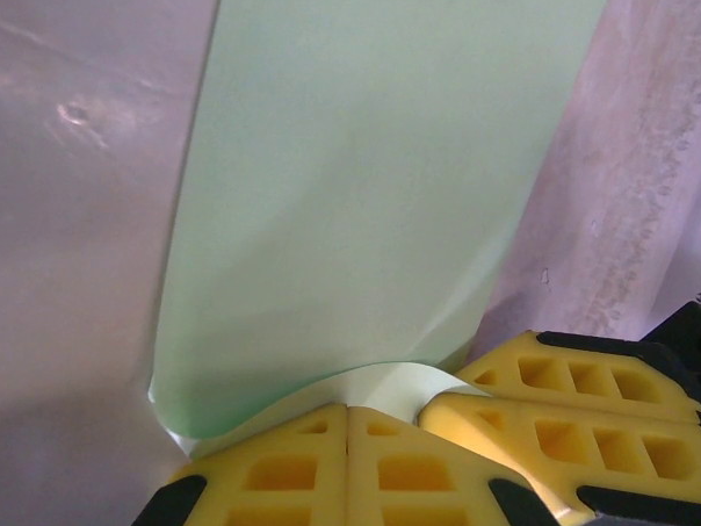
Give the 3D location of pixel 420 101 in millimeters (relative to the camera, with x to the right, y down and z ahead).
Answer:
(12, -28, 79)

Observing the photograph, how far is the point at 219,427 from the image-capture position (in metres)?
0.070

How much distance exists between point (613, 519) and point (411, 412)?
0.045 meters

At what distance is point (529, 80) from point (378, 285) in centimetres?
6.1

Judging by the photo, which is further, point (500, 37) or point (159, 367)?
point (500, 37)

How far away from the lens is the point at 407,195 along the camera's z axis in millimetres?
85

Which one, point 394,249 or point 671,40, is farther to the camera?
point 671,40

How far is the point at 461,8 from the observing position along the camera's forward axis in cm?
7.9

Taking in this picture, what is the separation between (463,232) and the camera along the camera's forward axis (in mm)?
106

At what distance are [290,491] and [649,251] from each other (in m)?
0.403

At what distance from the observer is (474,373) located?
11.9 centimetres

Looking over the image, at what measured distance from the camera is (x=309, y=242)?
70mm

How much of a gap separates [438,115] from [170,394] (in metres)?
0.065

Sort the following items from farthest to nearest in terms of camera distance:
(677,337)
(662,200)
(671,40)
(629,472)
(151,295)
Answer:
(662,200) → (671,40) → (677,337) → (629,472) → (151,295)

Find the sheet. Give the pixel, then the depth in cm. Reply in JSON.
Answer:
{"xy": [362, 189], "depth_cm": 7.5}

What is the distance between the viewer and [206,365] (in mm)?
63

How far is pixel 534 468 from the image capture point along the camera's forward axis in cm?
9.7

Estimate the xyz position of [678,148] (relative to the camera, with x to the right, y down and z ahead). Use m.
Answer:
(0.224, -0.078, 0.311)
